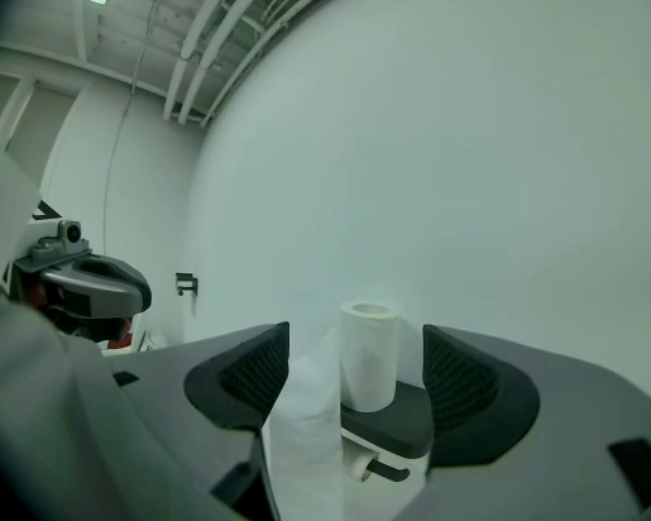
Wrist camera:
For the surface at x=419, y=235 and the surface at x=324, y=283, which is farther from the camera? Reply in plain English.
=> As for the surface at x=419, y=235 and the surface at x=324, y=283, the farther away is the surface at x=324, y=283.
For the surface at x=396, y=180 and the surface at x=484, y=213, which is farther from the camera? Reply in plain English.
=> As for the surface at x=396, y=180 and the surface at x=484, y=213, the farther away is the surface at x=396, y=180.
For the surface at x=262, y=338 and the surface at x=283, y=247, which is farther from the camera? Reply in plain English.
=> As for the surface at x=262, y=338 and the surface at x=283, y=247, the farther away is the surface at x=283, y=247.
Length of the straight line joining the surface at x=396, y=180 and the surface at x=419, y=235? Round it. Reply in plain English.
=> The vector from the surface at x=396, y=180 to the surface at x=419, y=235 has a length of 3 inches.
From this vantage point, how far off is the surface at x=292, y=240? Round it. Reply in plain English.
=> The camera is separated from the surface at x=292, y=240 by 15 inches.
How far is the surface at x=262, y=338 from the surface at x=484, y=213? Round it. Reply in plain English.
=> distance from the surface at x=262, y=338 to the surface at x=484, y=213 is roughly 9 inches
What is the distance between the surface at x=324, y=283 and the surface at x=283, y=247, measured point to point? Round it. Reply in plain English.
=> The straight-line distance between the surface at x=324, y=283 and the surface at x=283, y=247 is 5 inches.
